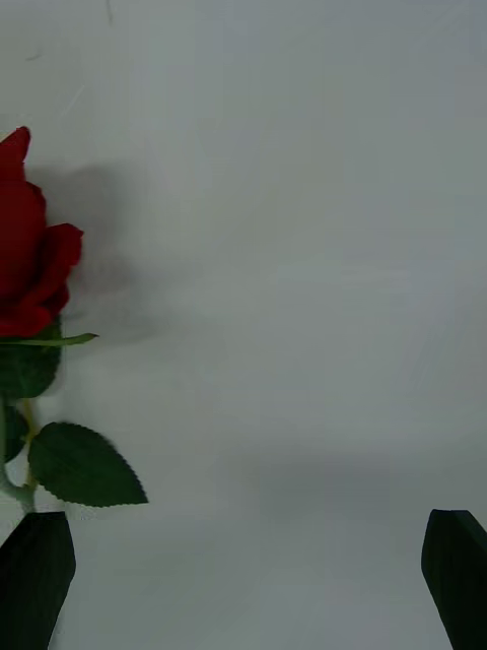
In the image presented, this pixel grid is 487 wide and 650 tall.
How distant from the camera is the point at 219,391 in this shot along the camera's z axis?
172 millimetres

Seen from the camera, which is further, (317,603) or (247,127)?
(317,603)

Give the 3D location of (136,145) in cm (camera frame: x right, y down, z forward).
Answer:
(-3.9, -6.8, 15.0)

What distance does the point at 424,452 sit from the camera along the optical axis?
6.64 inches

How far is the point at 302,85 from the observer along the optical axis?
0.456 feet

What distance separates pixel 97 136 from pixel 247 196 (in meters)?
0.06

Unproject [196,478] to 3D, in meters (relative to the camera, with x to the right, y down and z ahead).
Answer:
(-0.019, 0.071, 0.184)

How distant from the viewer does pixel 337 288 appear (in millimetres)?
156

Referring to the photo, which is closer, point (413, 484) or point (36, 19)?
point (36, 19)

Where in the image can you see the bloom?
(30, 253)

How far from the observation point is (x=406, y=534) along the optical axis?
180mm

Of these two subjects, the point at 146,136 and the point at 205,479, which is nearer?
the point at 146,136

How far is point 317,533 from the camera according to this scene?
0.18 m

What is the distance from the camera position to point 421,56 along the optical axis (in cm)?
13.3

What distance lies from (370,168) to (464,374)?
89mm

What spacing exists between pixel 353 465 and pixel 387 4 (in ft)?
0.57

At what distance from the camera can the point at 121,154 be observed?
0.15 meters
